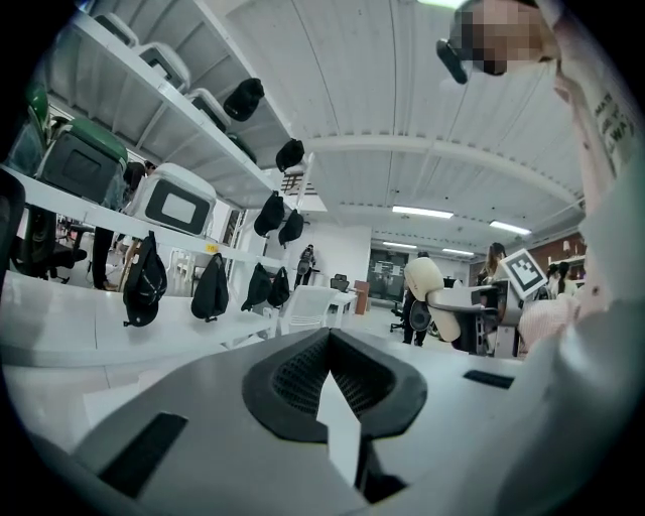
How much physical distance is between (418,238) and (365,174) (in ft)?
10.295

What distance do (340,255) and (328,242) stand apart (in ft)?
1.830

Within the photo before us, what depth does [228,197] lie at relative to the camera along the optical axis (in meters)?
1.054

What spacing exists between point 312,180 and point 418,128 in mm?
1867

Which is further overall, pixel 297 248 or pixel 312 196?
pixel 297 248

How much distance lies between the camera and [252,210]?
1264 millimetres

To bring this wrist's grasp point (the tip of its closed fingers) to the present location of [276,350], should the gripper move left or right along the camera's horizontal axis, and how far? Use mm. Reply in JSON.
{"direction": "left", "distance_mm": 34}

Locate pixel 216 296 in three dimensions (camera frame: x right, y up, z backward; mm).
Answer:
(-412, -155, -495)

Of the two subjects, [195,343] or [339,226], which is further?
[339,226]

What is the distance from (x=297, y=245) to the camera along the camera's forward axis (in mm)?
4801

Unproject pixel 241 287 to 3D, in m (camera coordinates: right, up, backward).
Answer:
(-0.730, -0.278, -1.217)

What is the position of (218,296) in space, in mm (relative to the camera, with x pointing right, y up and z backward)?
(-410, -157, -505)

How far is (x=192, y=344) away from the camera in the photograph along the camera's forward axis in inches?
16.69

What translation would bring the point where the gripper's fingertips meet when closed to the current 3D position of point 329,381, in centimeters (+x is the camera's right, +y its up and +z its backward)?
(0.4, -35.6, -30.3)

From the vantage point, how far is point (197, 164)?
0.621 m

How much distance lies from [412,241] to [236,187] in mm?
4986

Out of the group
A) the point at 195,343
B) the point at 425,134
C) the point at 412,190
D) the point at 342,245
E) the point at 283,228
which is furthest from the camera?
the point at 342,245

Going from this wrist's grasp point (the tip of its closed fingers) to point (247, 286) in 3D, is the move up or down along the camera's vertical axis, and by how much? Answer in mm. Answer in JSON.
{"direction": "down", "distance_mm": 226}

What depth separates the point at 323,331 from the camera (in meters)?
0.099

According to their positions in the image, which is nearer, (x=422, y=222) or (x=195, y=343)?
(x=195, y=343)

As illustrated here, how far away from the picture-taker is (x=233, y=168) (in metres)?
0.643

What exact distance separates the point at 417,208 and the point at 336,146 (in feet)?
5.980

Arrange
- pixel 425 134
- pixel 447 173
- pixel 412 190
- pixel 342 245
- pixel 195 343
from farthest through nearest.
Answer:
pixel 342 245 > pixel 412 190 > pixel 447 173 > pixel 425 134 > pixel 195 343

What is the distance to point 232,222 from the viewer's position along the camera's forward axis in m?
3.376

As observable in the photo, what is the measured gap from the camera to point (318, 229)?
4.801 metres

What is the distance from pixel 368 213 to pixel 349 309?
259.4 cm

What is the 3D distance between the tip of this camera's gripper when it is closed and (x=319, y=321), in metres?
1.410
